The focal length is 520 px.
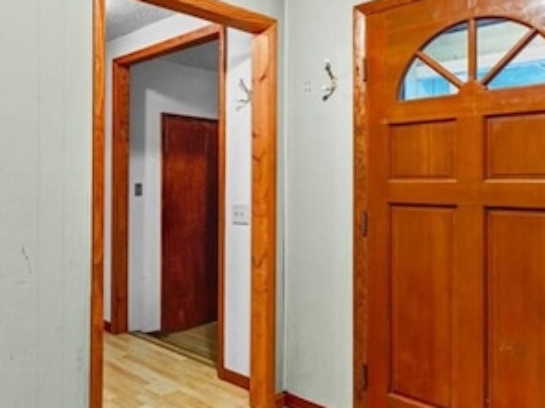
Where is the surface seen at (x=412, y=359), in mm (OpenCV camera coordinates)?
(593, 693, 2483)

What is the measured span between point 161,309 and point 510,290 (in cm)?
278

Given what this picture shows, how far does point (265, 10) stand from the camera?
9.00 ft

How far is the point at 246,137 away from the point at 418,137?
102 cm

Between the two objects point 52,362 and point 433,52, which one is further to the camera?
point 433,52

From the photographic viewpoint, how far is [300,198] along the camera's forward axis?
2841 millimetres

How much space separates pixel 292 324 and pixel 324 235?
0.53m

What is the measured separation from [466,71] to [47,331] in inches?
77.1

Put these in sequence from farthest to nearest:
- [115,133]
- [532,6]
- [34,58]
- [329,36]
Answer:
1. [115,133]
2. [329,36]
3. [532,6]
4. [34,58]

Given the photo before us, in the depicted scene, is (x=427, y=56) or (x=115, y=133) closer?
(x=427, y=56)

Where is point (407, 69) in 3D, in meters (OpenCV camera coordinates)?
(0.57, -0.60, 2.48)

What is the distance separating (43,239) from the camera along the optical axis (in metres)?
1.73

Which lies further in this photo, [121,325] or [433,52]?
[121,325]

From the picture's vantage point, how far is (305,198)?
9.25ft

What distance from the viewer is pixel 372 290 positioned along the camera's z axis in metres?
2.58

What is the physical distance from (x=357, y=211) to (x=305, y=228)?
0.32 metres

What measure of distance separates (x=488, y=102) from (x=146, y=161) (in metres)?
2.72

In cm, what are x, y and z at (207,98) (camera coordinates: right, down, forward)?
(-63, -98, 477)

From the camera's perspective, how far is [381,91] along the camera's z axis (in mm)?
2547

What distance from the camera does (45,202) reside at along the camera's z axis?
174 cm

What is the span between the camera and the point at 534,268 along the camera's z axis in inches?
86.8

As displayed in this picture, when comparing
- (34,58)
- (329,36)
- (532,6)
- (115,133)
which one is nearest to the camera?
(34,58)

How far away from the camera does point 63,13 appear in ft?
5.86
